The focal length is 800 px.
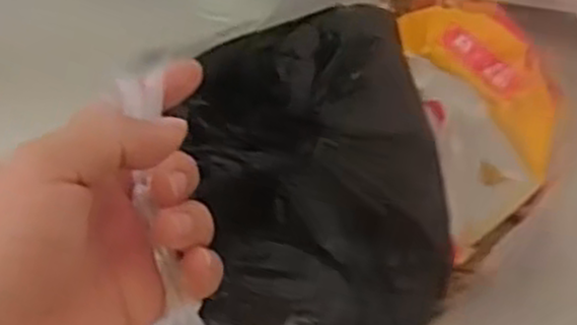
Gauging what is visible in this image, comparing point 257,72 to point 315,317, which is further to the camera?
point 257,72

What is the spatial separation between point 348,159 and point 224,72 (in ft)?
0.289

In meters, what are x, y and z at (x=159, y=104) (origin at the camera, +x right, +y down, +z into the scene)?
(-0.052, -0.024, 0.320)

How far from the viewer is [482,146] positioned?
553 mm

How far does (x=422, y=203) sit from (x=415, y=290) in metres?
0.052

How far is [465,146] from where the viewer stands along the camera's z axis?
21.99 inches

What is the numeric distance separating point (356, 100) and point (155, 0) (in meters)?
0.918

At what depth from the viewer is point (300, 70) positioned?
1.481 ft

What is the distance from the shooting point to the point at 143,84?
320 mm

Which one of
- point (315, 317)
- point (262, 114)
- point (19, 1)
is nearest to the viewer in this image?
point (315, 317)

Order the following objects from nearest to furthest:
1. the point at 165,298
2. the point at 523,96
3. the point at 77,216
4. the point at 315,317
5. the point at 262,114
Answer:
the point at 77,216 → the point at 165,298 → the point at 315,317 → the point at 262,114 → the point at 523,96

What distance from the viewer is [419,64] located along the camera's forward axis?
1.820ft

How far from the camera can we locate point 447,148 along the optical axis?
1.850 ft

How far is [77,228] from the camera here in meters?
0.257

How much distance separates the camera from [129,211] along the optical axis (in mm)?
300

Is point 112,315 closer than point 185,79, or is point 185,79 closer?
point 112,315

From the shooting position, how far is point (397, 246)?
0.459 metres

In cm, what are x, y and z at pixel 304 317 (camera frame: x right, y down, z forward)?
(0.8, 8.0, 40.8)

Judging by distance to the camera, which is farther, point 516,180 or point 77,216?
point 516,180

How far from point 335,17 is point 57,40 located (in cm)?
85.4

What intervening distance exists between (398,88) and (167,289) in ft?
0.763

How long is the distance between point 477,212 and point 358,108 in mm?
147

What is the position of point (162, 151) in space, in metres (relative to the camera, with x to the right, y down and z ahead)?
(-0.043, -0.004, 0.274)
